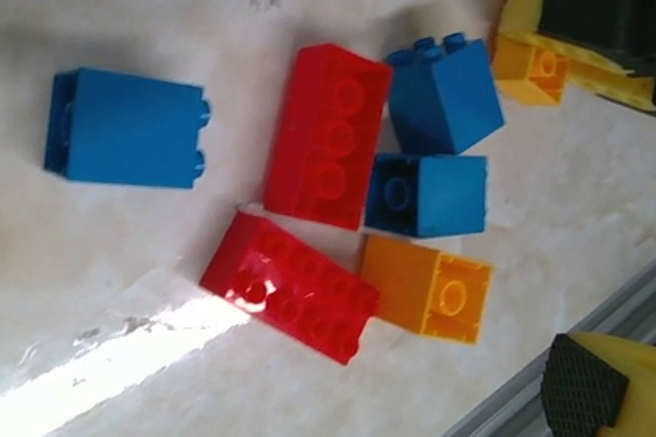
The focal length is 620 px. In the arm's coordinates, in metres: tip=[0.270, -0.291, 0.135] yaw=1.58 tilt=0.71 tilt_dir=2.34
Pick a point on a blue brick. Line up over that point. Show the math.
Blue brick: pixel (122, 129)
Spot straight below the gripper: (50, 245)
Offset right in the image ≈ 0.011 m
Offset up in the image ≈ 0.037 m
Image right, in the arm's axes = (cos(yaw), sin(yaw)) = (cos(1.58), sin(1.58)) = (-0.009, 1.000)
Image up, in the arm's axes = (-sin(yaw), cos(yaw)) = (-1.000, -0.009)
Move = offset right × image right + offset up × image up = 0.011 × (-0.009, 1.000) + 0.037 × (-1.000, -0.009) = (-0.037, 0.011) m
New position = tip + move = (0.270, -0.291) + (-0.037, 0.011) = (0.233, -0.280) m
Distance to move = √((-0.037)² + 0.011²) = 0.039 m
Lined up already (within 0.02 m)? 0.039 ≥ 0.02, so no
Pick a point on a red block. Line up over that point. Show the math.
Red block: pixel (279, 279)
Spot straight below the gripper: (50, 245)
Offset right in the image ≈ 0.075 m
Offset up in the image ≈ -0.015 m
Image right, in the arm's axes = (cos(yaw), sin(yaw)) = (cos(1.58), sin(1.58)) = (-0.009, 1.000)
Image up, in the arm's axes = (-sin(yaw), cos(yaw)) = (-1.000, -0.009)
Move = offset right × image right + offset up × image up = 0.075 × (-0.009, 1.000) + (-0.015) × (-1.000, -0.009) = (0.014, 0.075) m
New position = tip + move = (0.270, -0.291) + (0.014, 0.075) = (0.284, -0.216) m
Distance to move = √(0.014² + 0.075²) = 0.076 m
Lined up already (within 0.02 m)? 0.076 ≥ 0.02, so no
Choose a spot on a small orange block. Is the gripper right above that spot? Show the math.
Small orange block: pixel (432, 290)
Spot straight below the gripper: (50, 245)
Offset right in the image ≈ 0.128 m
Offset up in the image ≈ -0.020 m
Image right, in the arm's axes = (cos(yaw), sin(yaw)) = (cos(1.58), sin(1.58)) = (-0.009, 1.000)
Image up, in the arm's axes = (-sin(yaw), cos(yaw)) = (-1.000, -0.009)
Move = offset right × image right + offset up × image up = 0.128 × (-0.009, 1.000) + (-0.020) × (-1.000, -0.009) = (0.019, 0.128) m
New position = tip + move = (0.270, -0.291) + (0.019, 0.128) = (0.289, -0.163) m
Distance to move = √(0.019² + 0.128²) = 0.129 m
Lined up (within 0.02 m)? 0.129 ≥ 0.02, so no
